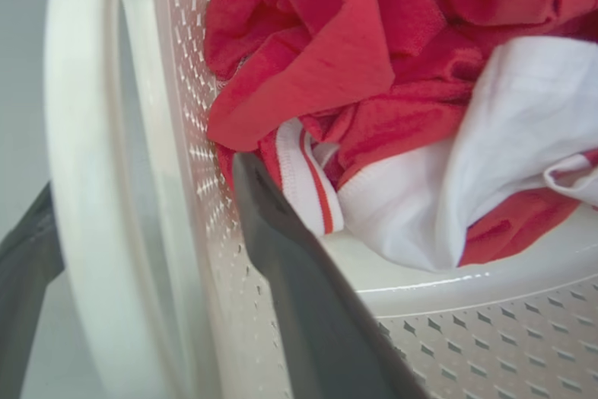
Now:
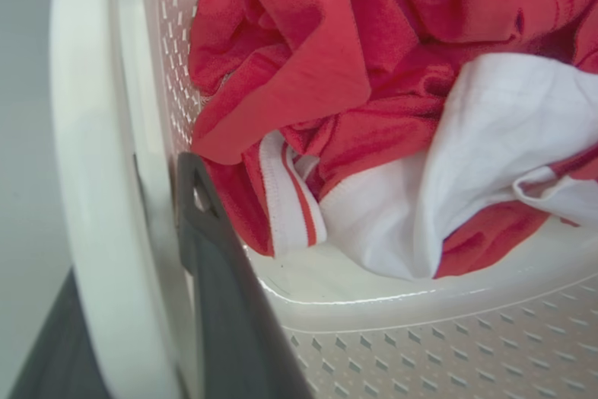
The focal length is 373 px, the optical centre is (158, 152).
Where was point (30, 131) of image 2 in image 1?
[34, 136]
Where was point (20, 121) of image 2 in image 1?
[24, 126]
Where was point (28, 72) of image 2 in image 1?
[32, 74]
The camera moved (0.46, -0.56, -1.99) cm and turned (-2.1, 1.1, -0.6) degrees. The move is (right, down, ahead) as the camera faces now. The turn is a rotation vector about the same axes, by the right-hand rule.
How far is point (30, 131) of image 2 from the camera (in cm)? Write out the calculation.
Match in image 1: (34, 136)
Lens distortion: small
Corrected for the turn = (34, 136) rotated by (2.1, -1.1, 0.6) degrees = (26, 121)
Parallax in y = 121 − 131 = -10 px
Pixels from centre = 121 − 152 = -31 px
Depth = (focal length × move down − pixels from centre × move ahead) / parallax = (373 × (-0.56) − (-31) × (-1.99)) / (-10) = (-208.88 − 61.69) / (-10) = -270.57 / (-10) = 27.1 cm
